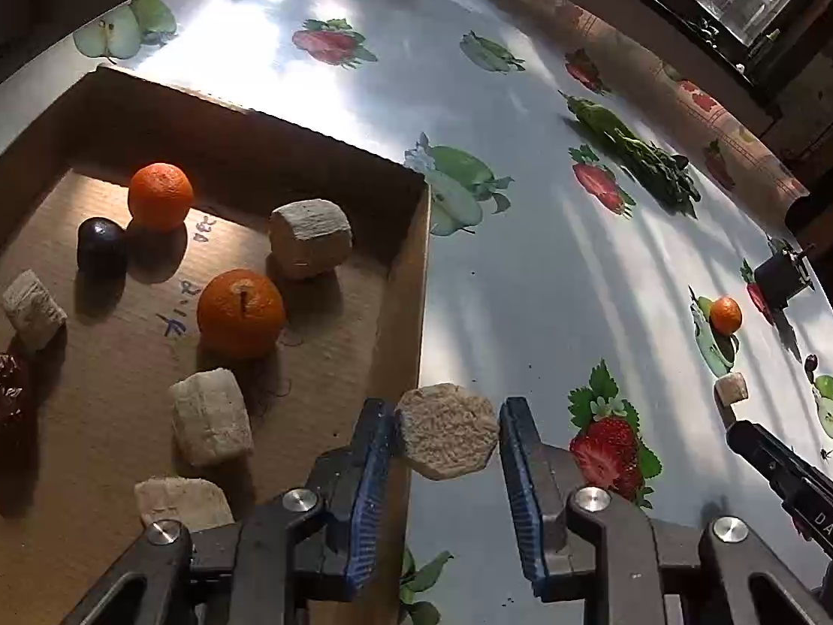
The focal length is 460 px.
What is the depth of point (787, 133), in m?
1.167
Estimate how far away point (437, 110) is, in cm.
34.2
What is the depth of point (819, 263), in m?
1.120
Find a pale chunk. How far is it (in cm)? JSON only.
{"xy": [445, 426], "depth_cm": 11.5}
